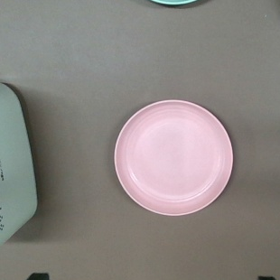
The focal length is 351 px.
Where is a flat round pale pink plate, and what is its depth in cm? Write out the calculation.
Location: (173, 158)
Edge pixels: (114, 157), (233, 157)
Span in pixels = 233 − 114 = 119 px
Physical span ≈ 20.3 cm
Distance = focal length × physical span ÷ span in pixels = 351 × 20.3 ÷ 119 = 59.9 cm
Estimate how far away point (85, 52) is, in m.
0.575
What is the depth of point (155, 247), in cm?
65.4
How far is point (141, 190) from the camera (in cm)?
61.6
